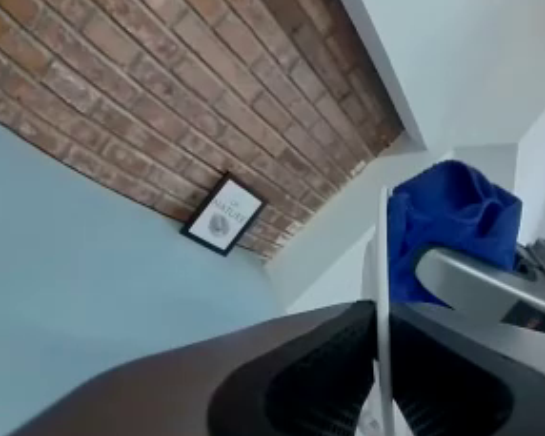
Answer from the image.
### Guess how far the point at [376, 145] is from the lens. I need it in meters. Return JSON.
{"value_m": 0.901}

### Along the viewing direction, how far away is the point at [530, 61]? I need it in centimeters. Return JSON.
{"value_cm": 63.1}

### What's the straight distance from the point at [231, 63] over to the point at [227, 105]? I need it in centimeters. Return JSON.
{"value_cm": 9.7}

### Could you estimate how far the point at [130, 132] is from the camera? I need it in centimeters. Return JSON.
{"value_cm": 61.0}

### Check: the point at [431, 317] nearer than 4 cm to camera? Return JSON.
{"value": false}

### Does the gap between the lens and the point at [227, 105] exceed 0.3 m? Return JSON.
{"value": true}

